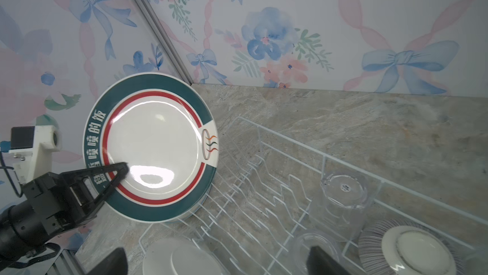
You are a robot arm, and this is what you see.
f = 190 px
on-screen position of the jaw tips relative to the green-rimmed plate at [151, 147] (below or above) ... below
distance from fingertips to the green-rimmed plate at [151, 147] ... 0.228 m
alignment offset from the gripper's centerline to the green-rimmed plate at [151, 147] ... 0.097 m left, 0.041 m down
